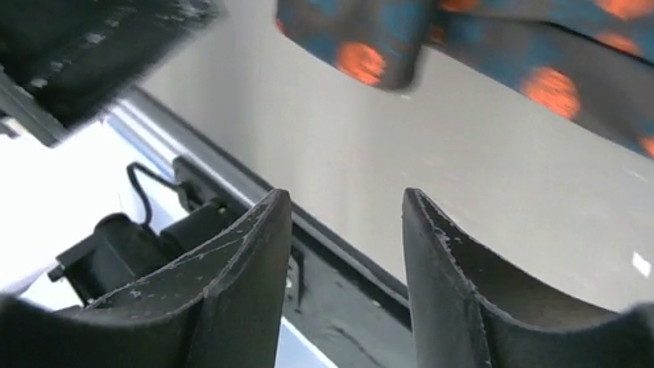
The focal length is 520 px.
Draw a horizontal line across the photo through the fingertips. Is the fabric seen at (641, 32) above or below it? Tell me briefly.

The fabric seen at (641, 32) appears above the fingertips in the photo.

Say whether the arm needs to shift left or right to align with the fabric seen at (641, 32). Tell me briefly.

Right for the fabric seen at (641, 32).

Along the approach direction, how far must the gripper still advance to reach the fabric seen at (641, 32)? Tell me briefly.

6.3 cm forward.

